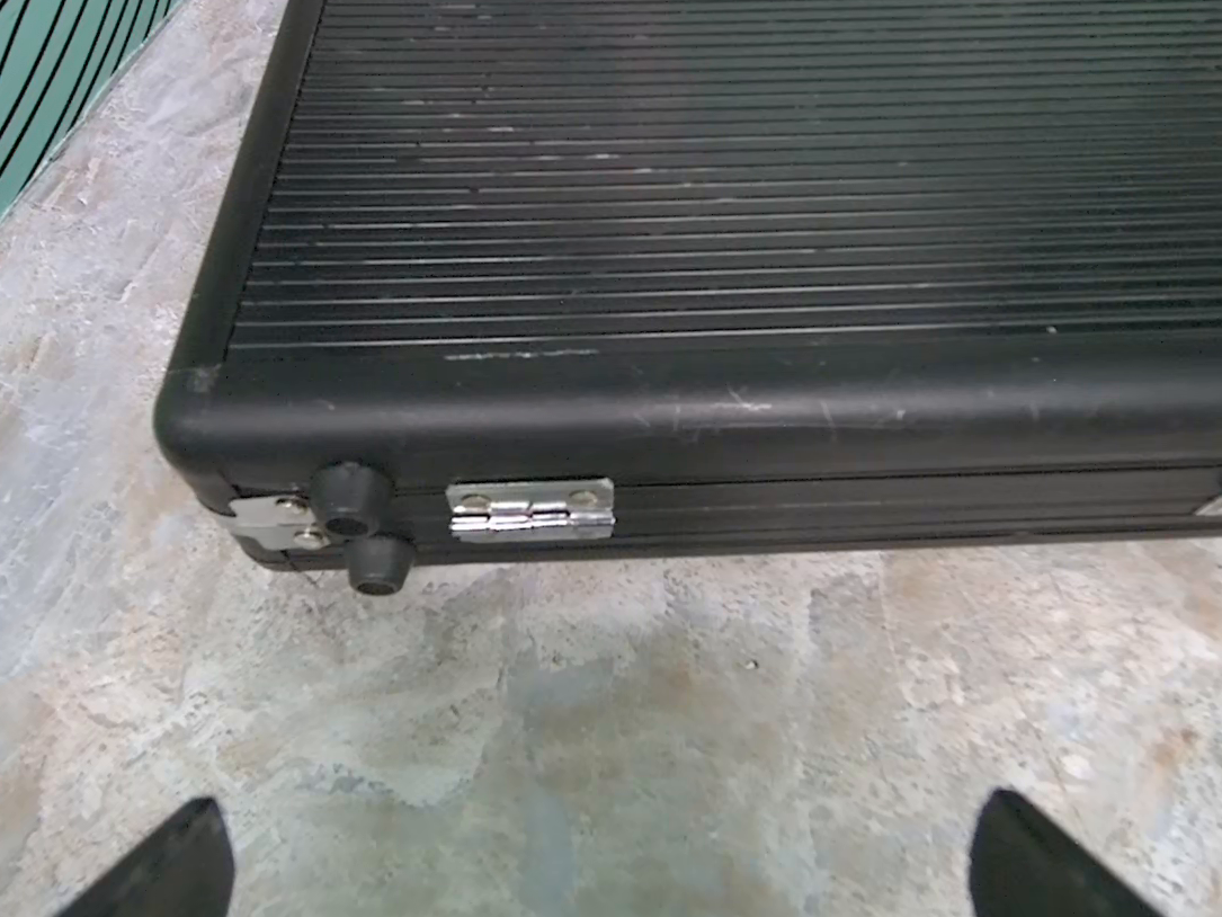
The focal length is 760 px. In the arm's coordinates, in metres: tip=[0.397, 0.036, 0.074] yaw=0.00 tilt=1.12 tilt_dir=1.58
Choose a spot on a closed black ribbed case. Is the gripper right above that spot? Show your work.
Closed black ribbed case: pixel (820, 166)
Where the gripper would land: (611, 883)
Error right in the image ≈ 0.052 m
Error up in the image ≈ 0.128 m
Image right, in the arm's axes = (cos(yaw), sin(yaw)) = (cos(0.00), sin(0.00)) = (1.000, 0.000)
Image up, in the arm's axes = (-sin(yaw), cos(yaw)) = (0.000, 1.000)
Move = error right · image right + error up · image up = 0.052 · (1.000, 0.000) + 0.128 · (0.000, 1.000) = (0.052, 0.128) m
New position = tip + move = (0.397, 0.036) + (0.052, 0.128) = (0.449, 0.164) m
Distance to move = √(0.052² + 0.128²) = 0.138 m
Lined up (within 0.02 m)? 0.138 ≥ 0.02, so no
